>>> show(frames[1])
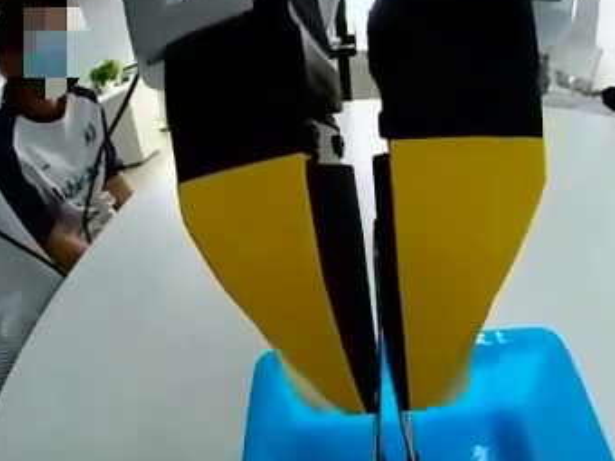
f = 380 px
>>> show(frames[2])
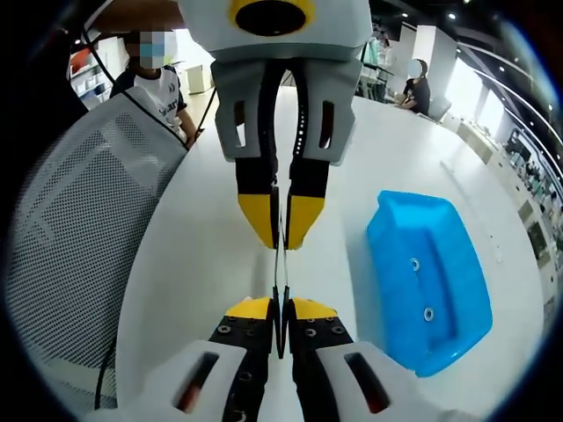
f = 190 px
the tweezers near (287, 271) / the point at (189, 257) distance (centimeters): 10
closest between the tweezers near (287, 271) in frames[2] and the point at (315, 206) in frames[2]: point at (315, 206) in frames[2]
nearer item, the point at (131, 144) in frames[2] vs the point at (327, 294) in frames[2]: point at (327, 294) in frames[2]
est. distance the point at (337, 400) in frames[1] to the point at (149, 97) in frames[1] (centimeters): 404
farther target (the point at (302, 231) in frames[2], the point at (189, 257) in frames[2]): point at (189, 257) in frames[2]
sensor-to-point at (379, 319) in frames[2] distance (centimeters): 13
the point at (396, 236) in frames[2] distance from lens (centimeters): 13
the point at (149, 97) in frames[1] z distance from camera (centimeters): 348
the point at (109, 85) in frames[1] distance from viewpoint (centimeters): 334
